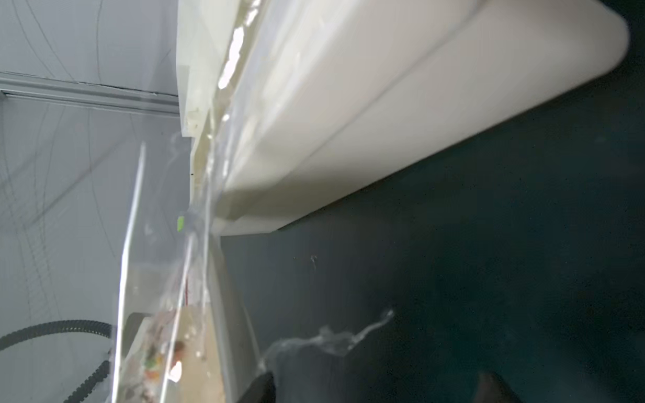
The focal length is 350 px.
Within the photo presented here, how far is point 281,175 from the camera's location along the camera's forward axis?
14.6 cm

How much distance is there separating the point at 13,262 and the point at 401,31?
0.788 metres

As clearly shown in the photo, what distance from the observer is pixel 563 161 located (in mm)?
98

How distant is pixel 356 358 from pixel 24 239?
2.248ft

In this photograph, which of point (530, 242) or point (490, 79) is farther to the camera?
point (530, 242)

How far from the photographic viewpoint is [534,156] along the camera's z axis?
10.7 cm

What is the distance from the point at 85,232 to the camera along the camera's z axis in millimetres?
687

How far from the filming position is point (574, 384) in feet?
0.307

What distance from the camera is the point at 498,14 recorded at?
58mm

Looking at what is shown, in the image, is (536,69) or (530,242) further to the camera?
(530,242)

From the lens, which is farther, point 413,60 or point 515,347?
point 515,347

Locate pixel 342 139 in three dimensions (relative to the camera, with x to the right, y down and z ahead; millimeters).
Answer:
(7, -19, 114)

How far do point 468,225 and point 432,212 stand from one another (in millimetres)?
21

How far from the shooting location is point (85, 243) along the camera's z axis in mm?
684

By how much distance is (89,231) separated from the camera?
2.265ft

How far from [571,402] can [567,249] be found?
1.61 inches

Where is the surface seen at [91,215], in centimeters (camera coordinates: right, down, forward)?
(-41.7, 2.3, 69.6)
